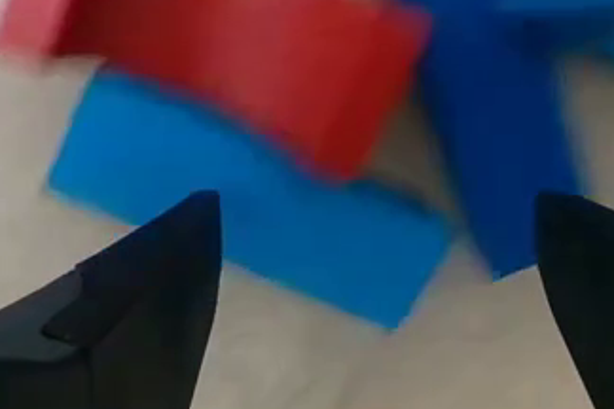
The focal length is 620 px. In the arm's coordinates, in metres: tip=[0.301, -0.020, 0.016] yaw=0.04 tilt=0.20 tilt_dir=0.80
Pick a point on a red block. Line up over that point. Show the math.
Red block: pixel (226, 27)
Going straight down, the gripper lands at: (365, 212)
Gap right in the image ~ -0.025 m
Gap up in the image ~ 0.035 m
Image right, in the arm's axes = (cos(yaw), sin(yaw)) = (cos(0.04), sin(0.04)) = (0.999, 0.040)
Image up, in the arm's axes = (-sin(yaw), cos(yaw)) = (-0.040, 0.999)
Move = gap right * image right + gap up * image up = -0.025 * (0.999, 0.040) + 0.035 * (-0.040, 0.999) = (-0.026, 0.034) m
Target = tip + move = (0.301, -0.020) + (-0.026, 0.034) = (0.275, 0.014) m
Distance to move = sqrt((-0.026)**2 + 0.034**2) = 0.043 m
Already lined up (within 0.02 m)? 0.043 >= 0.02, so no
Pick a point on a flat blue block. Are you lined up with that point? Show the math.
Flat blue block: pixel (254, 216)
Going straight down, the gripper lands at: (365, 212)
Gap right in the image ~ -0.021 m
Gap up in the image ~ 0.001 m
Image right, in the arm's axes = (cos(yaw), sin(yaw)) = (cos(0.04), sin(0.04)) = (0.999, 0.040)
Image up, in the arm's axes = (-sin(yaw), cos(yaw)) = (-0.040, 0.999)
Move = gap right * image right + gap up * image up = -0.021 * (0.999, 0.040) + 0.001 * (-0.040, 0.999) = (-0.021, 0.000) m
Target = tip + move = (0.301, -0.020) + (-0.021, 0.000) = (0.280, -0.020) m
Distance to move = sqrt((-0.021)**2 + 0.000**2) = 0.021 m
Lined up (within 0.02 m)? 0.021 >= 0.02, so no
